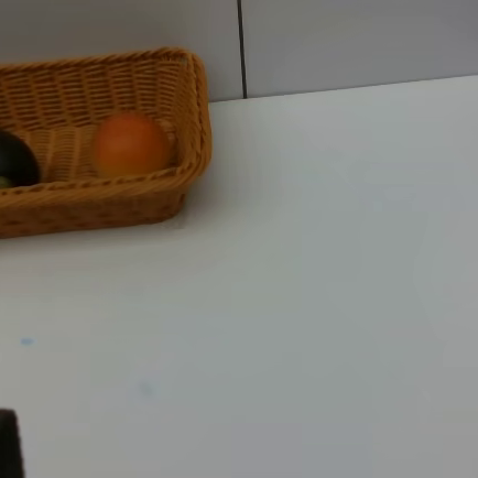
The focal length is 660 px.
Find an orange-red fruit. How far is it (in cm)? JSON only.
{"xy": [132, 145], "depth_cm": 54.2}
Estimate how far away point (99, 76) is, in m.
0.621
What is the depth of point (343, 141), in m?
0.617
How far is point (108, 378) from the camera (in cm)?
45.2
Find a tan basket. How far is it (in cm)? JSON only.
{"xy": [53, 104], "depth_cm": 63.0}
